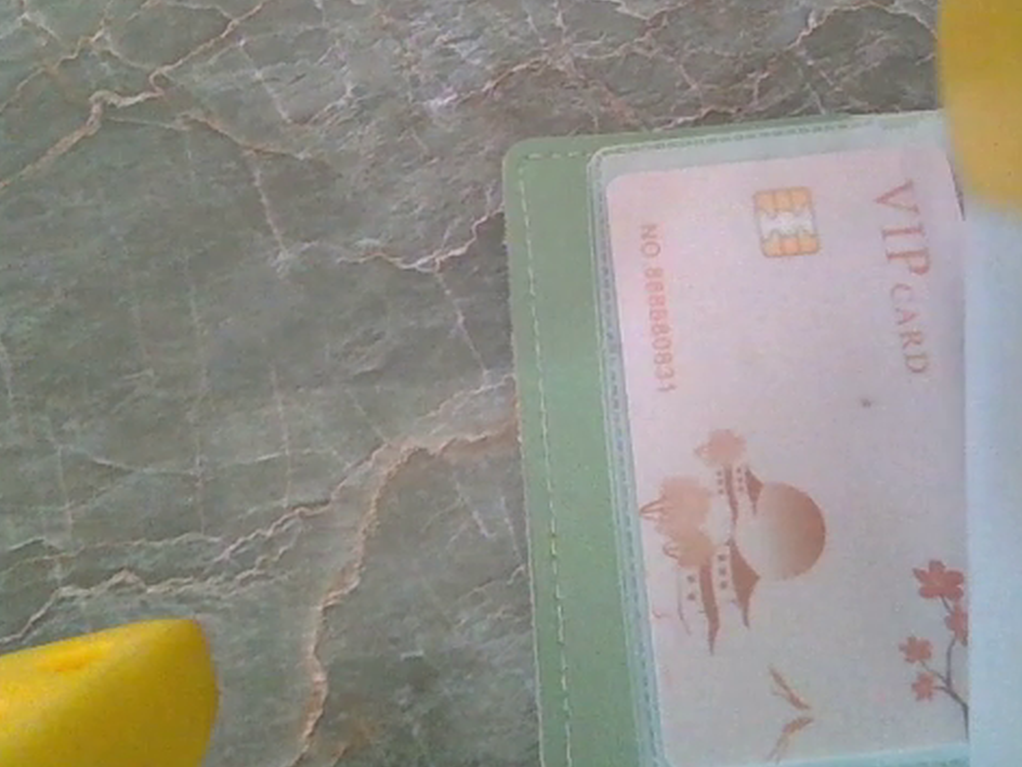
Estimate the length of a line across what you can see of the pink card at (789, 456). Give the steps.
True span ≈ 4.7 cm
Edge pixels: (625, 467), (960, 446)
Span in the image = √((960 - 625)² + (467 - 446)²) = 336 px
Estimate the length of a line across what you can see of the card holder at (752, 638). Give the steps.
True span ≈ 6.1 cm
Edge pixels: (527, 498), (959, 469)
Span in the image = √((959 - 527)² + (498 - 469)²) = 433 px
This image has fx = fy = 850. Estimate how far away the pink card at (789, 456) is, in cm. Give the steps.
Distance from the camera = focal length · true span / span in the image = 850 · 4.7 / 336 = 11.9 cm
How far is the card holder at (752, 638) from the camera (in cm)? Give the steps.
Distance from the camera = focal length · true span / span in the image = 850 · 6.1 / 433 = 12.0 cm
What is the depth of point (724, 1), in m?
0.158
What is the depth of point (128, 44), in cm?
16.6
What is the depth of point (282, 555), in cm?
13.0
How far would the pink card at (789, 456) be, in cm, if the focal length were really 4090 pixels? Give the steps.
Distance from the camera = focal length · true span / span in the image = 4090 · 4.7 / 336 = 57.2 cm
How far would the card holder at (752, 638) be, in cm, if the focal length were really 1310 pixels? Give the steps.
Distance from the camera = focal length · true span / span in the image = 1310 · 6.1 / 433 = 18.5 cm
